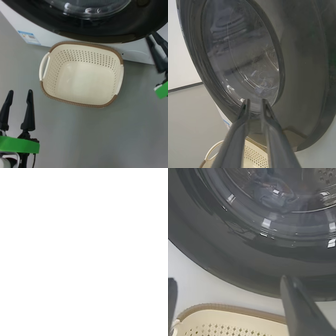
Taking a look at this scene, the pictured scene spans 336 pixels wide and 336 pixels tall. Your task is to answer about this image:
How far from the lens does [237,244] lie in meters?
0.35

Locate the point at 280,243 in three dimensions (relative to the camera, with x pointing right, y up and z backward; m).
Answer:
(0.040, 0.013, -0.371)

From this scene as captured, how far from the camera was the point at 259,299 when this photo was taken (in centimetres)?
44.3

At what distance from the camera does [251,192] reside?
0.35 m

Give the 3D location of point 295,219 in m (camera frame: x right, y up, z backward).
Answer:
(0.061, 0.046, -0.366)

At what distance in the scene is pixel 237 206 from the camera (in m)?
0.35

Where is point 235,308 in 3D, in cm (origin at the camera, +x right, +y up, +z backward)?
(-2.9, -9.6, -45.7)

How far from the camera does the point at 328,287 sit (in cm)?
36.7

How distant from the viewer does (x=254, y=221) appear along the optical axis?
0.36m

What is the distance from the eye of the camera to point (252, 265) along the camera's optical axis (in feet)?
1.19

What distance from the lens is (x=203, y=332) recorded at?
47.0cm

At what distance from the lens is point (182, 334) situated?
1.446 ft
